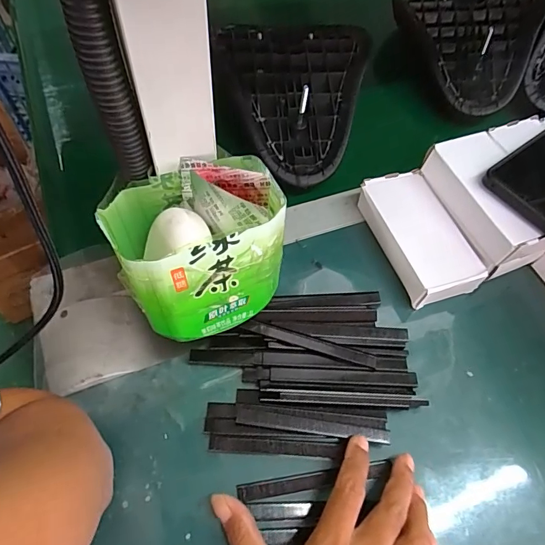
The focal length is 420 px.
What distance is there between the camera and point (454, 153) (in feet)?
1.287

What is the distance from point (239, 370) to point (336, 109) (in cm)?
29.9

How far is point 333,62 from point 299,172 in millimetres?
153

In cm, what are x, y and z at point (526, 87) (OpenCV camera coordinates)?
(31.7, -23.1, 52.9)

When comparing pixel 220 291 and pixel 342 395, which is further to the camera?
pixel 342 395

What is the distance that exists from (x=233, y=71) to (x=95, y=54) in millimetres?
281

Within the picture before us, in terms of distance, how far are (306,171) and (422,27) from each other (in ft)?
1.073

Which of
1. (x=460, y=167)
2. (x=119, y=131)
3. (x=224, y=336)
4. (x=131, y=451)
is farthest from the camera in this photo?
(x=460, y=167)

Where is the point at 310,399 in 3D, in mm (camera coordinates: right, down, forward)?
(29, 95, 318)

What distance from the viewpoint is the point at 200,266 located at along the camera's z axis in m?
0.246

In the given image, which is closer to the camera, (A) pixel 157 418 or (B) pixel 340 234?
(A) pixel 157 418

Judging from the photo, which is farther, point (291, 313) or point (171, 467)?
point (291, 313)

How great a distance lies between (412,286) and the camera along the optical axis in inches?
14.26

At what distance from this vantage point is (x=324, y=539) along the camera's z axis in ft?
0.795

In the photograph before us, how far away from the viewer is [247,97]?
0.448 metres

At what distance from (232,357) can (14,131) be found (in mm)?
1143

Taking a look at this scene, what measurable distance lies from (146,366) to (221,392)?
2.53 inches

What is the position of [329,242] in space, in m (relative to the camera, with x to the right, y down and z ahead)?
(0.055, -0.029, 0.409)

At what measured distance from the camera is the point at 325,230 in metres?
0.416

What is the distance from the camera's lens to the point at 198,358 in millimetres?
334

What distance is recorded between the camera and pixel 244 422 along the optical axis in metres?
0.309

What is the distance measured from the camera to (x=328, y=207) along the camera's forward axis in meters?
0.428

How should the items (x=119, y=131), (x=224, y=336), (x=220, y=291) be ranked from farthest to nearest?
(x=224, y=336) → (x=220, y=291) → (x=119, y=131)
